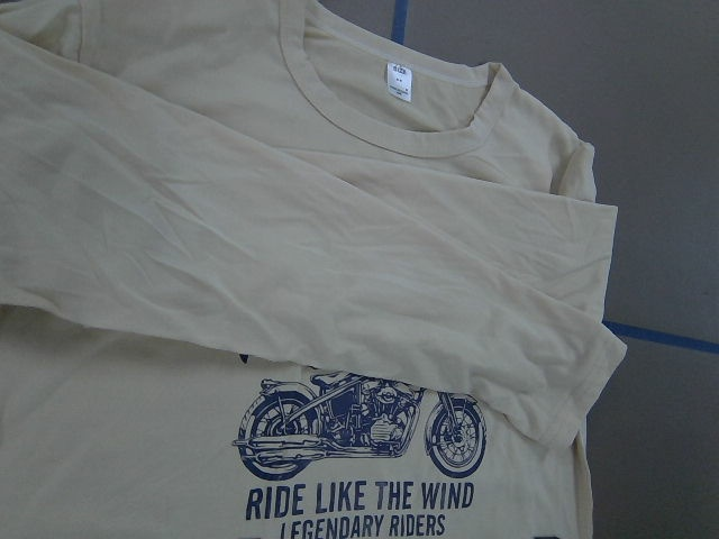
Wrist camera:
Input: How far from the camera would you say the spot at x=44, y=506 is?
Output: 247 mm
Input: How distant is the spot at x=79, y=392 from the spot at x=431, y=362?
Output: 208 mm
Input: Estimate how far the spot at x=557, y=291 lies from the spot at x=402, y=213 in the physical scene.
Output: 141 mm
Input: How far away does the spot at x=557, y=291 sit from the point where this was shot?
Output: 400 mm
Input: At what distance from the camera does the spot at x=365, y=162 appear?
Output: 347 mm
